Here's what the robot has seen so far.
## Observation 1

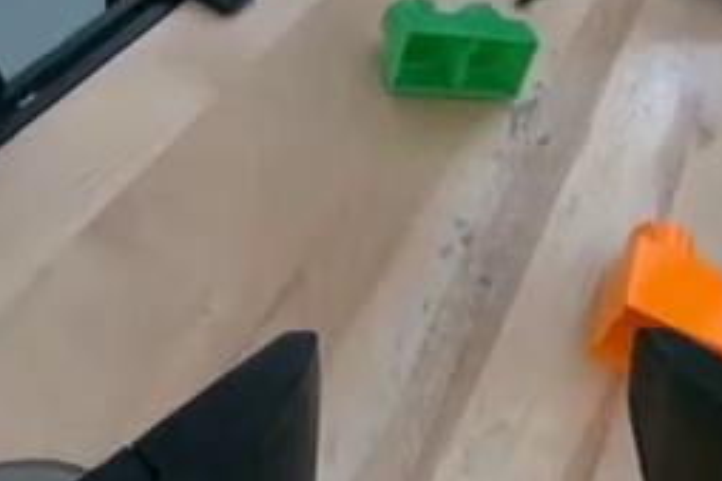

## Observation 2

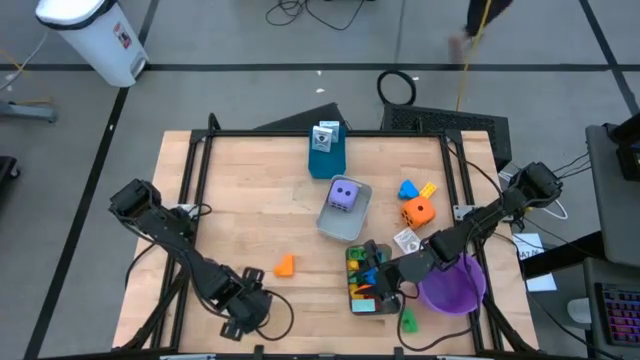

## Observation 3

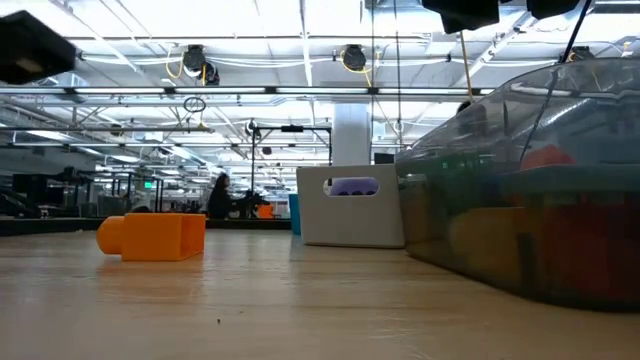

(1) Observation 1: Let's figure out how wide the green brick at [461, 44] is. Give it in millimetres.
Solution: 43
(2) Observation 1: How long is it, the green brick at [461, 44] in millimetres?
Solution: 69
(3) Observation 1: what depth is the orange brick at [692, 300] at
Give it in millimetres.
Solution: 323
